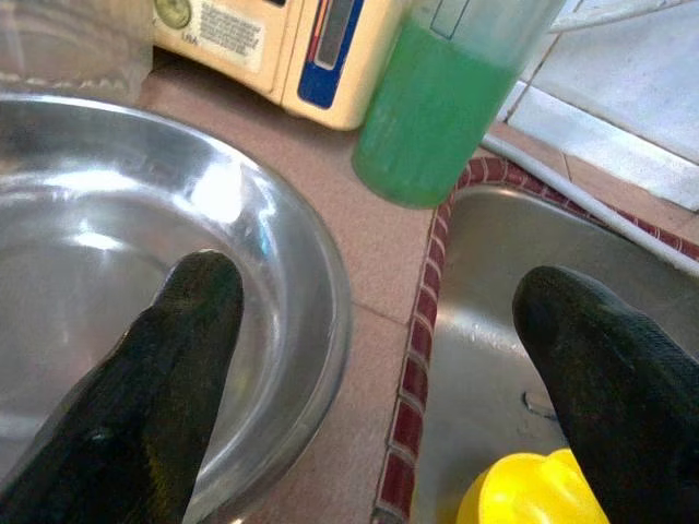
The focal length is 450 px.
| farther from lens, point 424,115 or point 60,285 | point 424,115 |
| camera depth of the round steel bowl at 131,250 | 16.0 centimetres |
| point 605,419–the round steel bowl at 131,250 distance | 15.4 centimetres |
